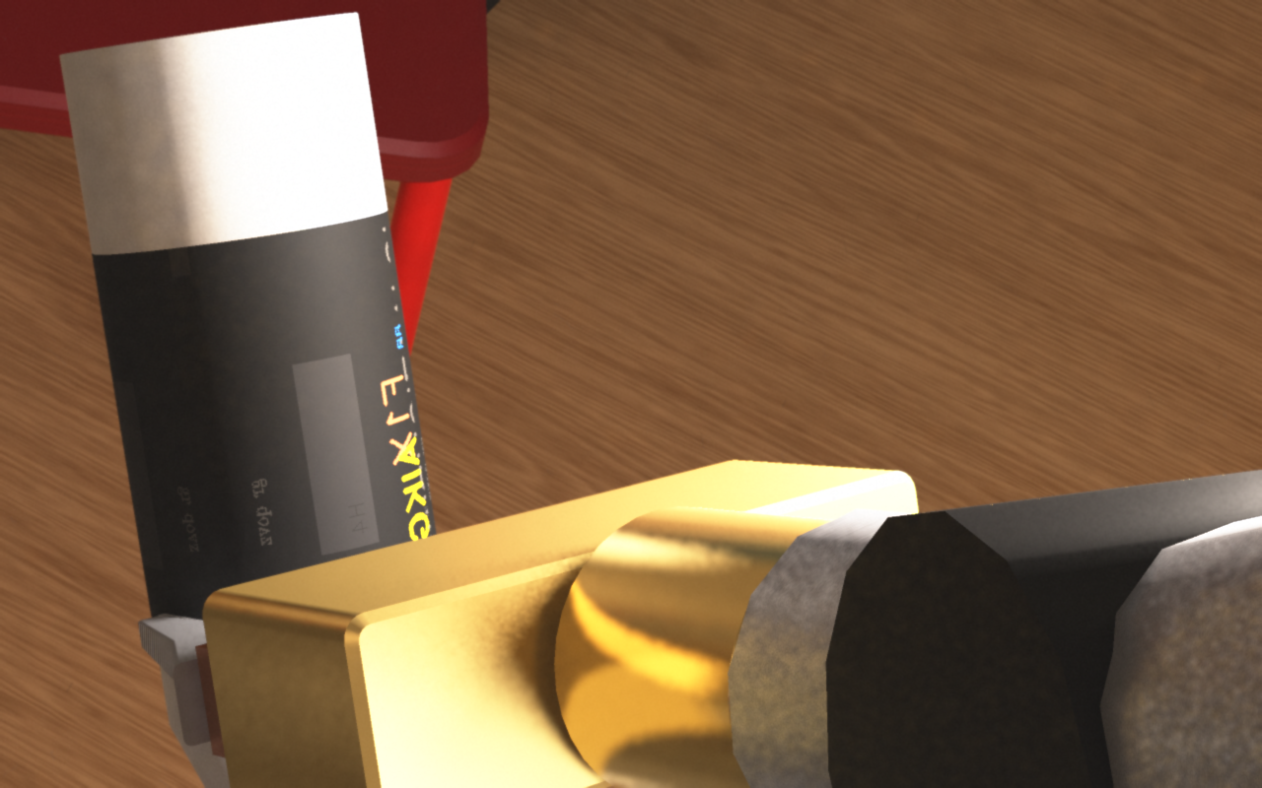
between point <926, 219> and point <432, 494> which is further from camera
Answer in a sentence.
I'd go with point <926, 219>.
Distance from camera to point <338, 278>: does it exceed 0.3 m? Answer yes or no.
yes
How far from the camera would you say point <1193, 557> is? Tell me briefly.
About 0.36 m from the camera.
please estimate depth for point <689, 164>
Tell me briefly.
Close to 2.39 m.
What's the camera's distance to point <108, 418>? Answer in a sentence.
The camera is 2.05 m from point <108, 418>.
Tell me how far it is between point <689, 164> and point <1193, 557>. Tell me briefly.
Around 2.04 m, point to point.
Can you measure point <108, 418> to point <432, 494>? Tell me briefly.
0.23 m or so.
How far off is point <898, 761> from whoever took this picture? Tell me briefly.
About 0.40 m.
